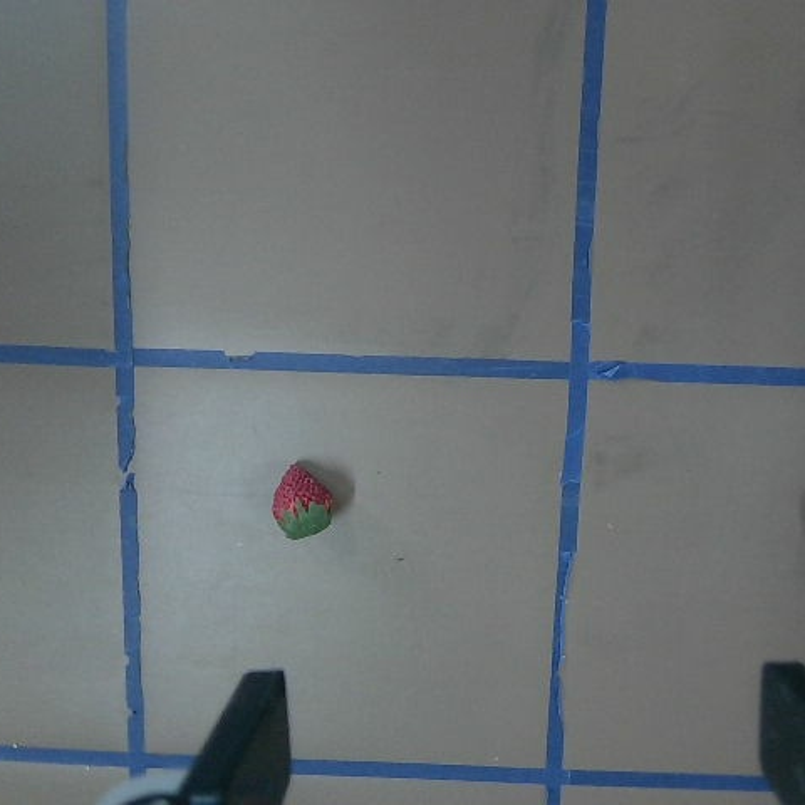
[INFO] true width of the strawberry at (299, 507): 3.2 cm.
[INFO] the strawberry at (299, 507) camera range: 39.8 cm.
